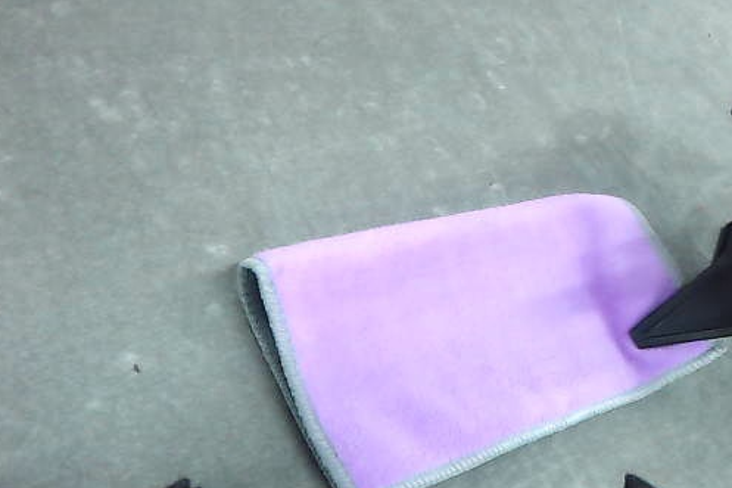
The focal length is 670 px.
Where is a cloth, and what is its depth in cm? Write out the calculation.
Pixel: (430, 345)
Edges: (435, 219), (527, 441)
Span in pixels = √((527 - 435)² + (441 - 219)²) = 240 px
Real span ≈ 12.3 cm
Depth = focal length × real span / span in pixels = 670 × 12.3 / 240 = 34.3 cm
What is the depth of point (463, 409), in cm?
30.8
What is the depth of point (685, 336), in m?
0.343
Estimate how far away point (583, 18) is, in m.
0.528
